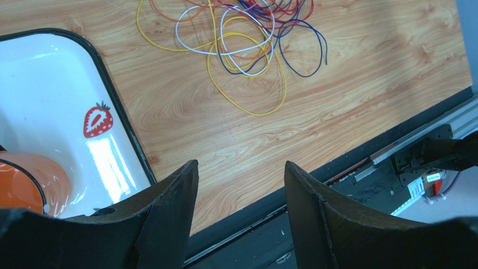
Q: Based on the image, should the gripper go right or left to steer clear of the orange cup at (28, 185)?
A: right
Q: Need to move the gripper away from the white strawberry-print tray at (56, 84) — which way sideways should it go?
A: right
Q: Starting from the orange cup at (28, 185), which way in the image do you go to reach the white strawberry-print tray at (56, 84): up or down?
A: up
